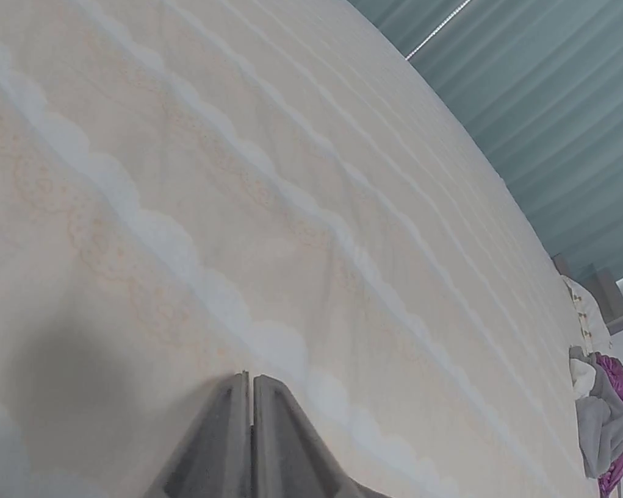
what depth is the surface at (x=490, y=370) at
I need it in mm. Roughly is fine. Number only.
247

Work out whether the surface at (x=302, y=12) or the surface at (x=407, y=428) is the more distant one.
surface at (x=302, y=12)

Does the camera see the surface at (x=408, y=437) at a greater distance than the surface at (x=189, y=2)? (Y/N)
N.

How far into the scene is the surface at (x=460, y=356), counting from the camera? I need it in mm. Roughly is fine. Number only.
216

From the surface at (x=83, y=308), how far is the surface at (x=189, y=2)? I need it in mm. Roughly is fine. Number only.
257

What's the spatial distance between the surface at (x=460, y=356) and the surface at (x=302, y=12)? I need it in mm. Roughly is fine. Number only.
513

For this image, determine the depth of the surface at (x=83, y=308). I need it in mm. Roughly is fine. Number only.
74

How long would a straight line from the surface at (x=407, y=428) to the surface at (x=408, y=437) be? I need it in mm. Roughly is fine. Number only.
5

